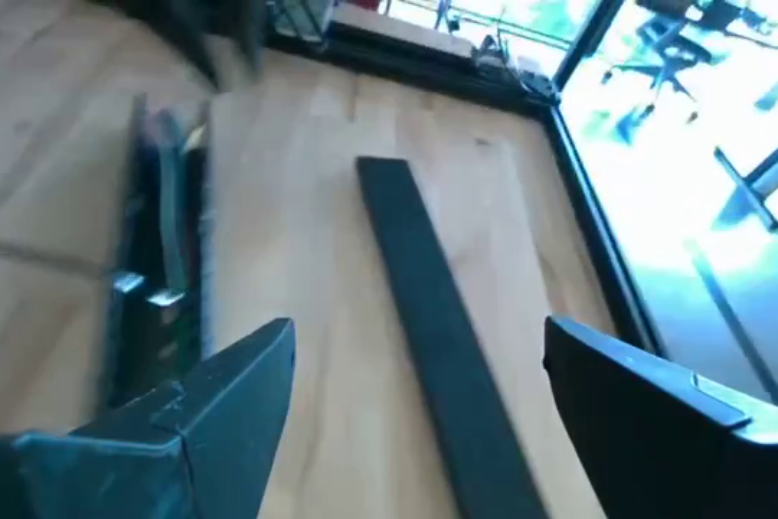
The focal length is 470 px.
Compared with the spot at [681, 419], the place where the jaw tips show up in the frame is higher.
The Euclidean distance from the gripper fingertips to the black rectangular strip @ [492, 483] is 18.5 centimeters.
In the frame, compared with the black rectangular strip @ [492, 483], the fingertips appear higher.
